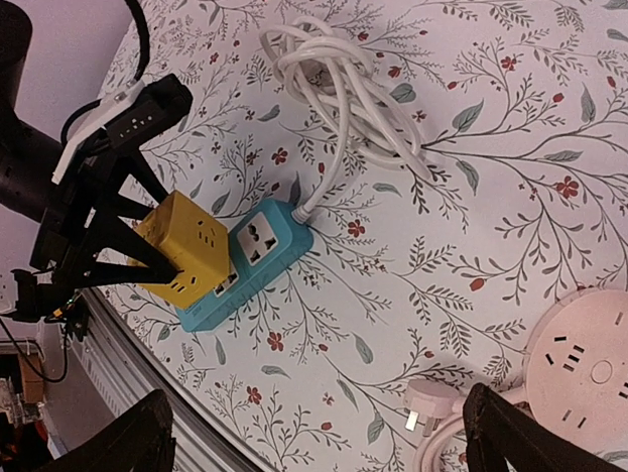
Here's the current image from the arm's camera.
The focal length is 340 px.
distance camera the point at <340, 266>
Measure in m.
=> 0.272 meters.
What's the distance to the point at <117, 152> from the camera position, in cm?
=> 17.6 centimeters.
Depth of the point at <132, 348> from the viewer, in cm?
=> 41.6 centimeters.
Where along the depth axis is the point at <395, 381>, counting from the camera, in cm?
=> 23.8 centimeters.
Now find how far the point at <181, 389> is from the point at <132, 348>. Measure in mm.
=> 117 millimeters.
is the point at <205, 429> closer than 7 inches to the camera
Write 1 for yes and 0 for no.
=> 0
